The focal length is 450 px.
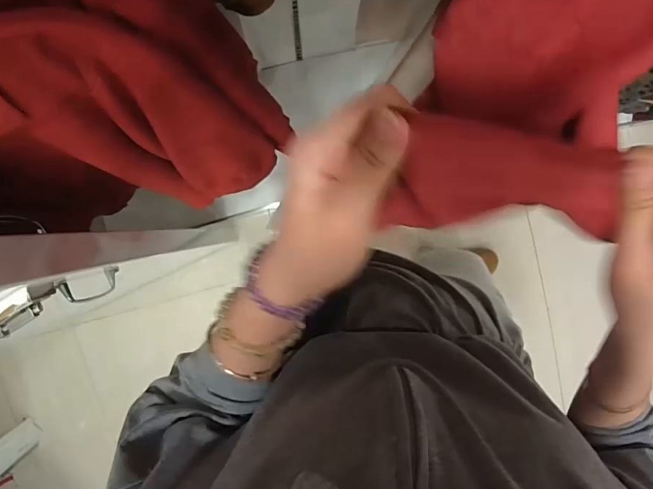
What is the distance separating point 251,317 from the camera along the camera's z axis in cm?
26.6

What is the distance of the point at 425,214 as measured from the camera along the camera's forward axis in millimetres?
196

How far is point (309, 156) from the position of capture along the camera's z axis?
7.43 inches

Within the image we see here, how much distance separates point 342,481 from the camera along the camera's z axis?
0.663 feet

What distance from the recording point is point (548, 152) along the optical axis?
0.560 feet

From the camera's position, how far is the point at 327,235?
0.639 feet
